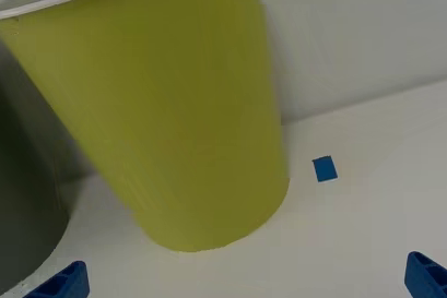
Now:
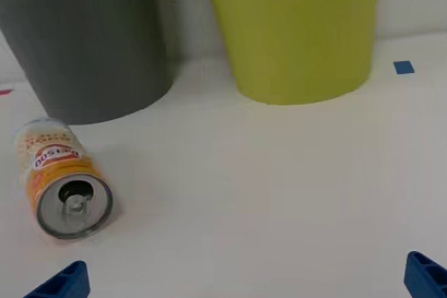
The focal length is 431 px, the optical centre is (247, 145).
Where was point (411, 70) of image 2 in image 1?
[333, 173]
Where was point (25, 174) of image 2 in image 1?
out of view
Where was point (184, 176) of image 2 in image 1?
out of view
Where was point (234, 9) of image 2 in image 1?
[104, 165]
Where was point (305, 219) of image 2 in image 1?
out of view
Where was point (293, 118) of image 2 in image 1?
[201, 278]
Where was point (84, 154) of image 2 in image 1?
out of view
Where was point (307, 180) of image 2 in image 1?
out of view
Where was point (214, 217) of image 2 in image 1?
out of view
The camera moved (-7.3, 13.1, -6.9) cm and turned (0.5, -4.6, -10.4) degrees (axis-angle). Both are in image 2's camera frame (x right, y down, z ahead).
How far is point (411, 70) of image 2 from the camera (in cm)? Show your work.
In image 1: (333, 173)
Lens distortion: small
Corrected for the turn = (333, 173) rotated by (-0.5, 4.6, 10.4) degrees = (363, 196)
Shift in y = 196 - 70 = 126 px
Pixels from centre = 196 - 145 = 51 px
Depth = (focal length * move down - pixels from centre * move ahead) / shift = (431 * 13.1 - 51 * (-6.9)) / 126 = (5646.1 - (-351.9)) / 126 = 5998 / 126 = 47.6 cm
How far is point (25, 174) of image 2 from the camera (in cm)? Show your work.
In image 1: out of view, so can't triangulate
Depth: about 31.1 cm
